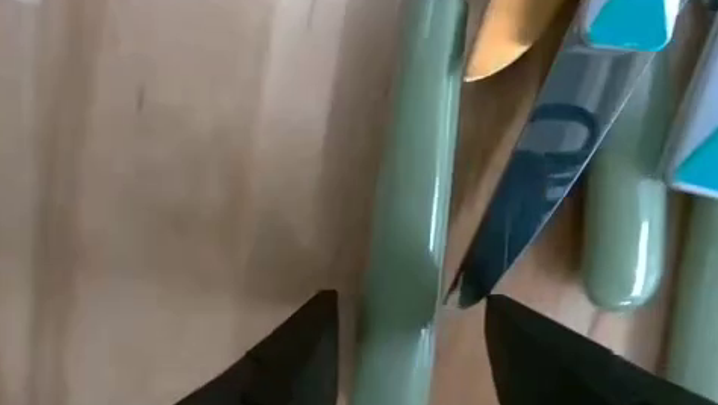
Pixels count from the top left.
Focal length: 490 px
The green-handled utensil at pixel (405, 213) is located 0.024m from the end effector's fingertips.
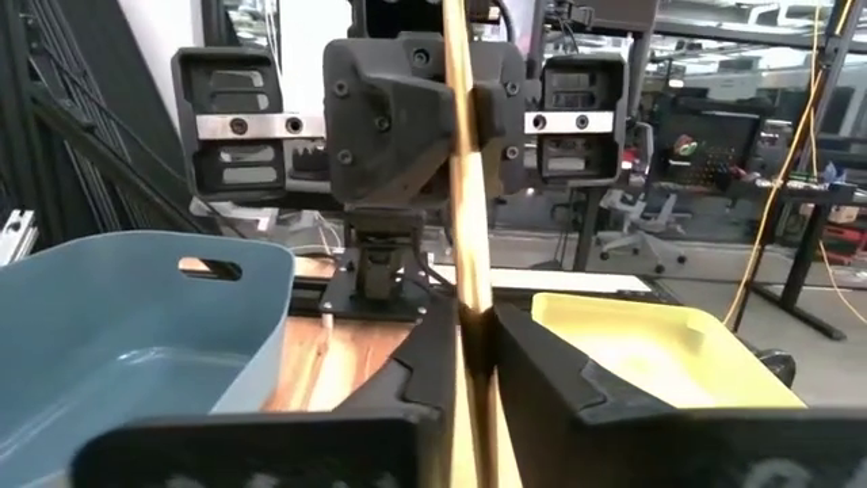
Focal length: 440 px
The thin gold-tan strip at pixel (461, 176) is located 0.036m from the end effector's fingertips.
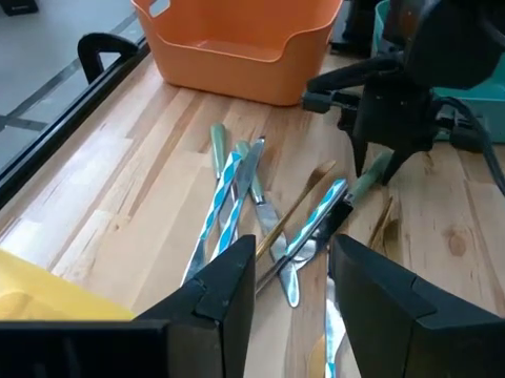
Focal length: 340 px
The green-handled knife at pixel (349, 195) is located 0.286m from the end effector's fingertips.
